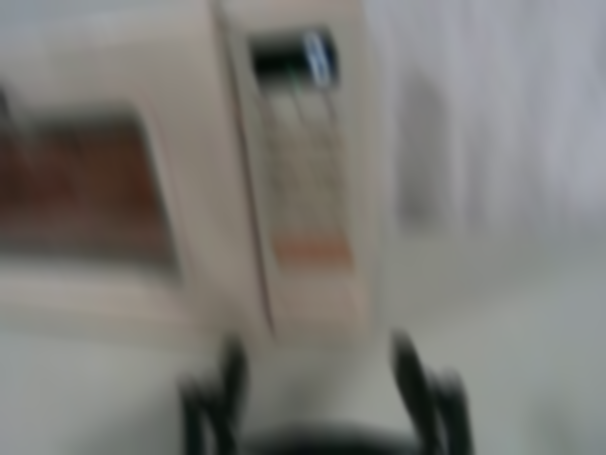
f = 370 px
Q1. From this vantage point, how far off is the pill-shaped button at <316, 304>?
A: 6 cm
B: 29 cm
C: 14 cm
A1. B

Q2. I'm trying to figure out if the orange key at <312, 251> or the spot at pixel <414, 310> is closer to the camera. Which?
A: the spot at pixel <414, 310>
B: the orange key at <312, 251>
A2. B

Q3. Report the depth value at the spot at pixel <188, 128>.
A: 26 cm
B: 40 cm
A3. A

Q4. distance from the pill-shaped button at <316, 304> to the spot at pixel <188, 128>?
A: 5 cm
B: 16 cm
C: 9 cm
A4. B

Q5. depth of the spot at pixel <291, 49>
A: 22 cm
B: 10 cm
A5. A

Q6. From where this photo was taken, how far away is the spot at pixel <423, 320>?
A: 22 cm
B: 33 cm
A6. B

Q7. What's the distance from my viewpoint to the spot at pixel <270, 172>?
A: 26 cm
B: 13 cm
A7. A

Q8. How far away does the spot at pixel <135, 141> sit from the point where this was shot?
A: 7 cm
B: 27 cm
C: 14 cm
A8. B

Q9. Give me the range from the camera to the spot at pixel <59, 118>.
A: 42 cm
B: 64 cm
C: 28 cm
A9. C

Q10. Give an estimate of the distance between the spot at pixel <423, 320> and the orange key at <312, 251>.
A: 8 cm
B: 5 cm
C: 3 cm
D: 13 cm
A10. D

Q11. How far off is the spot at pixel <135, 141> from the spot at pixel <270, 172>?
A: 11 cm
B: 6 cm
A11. A

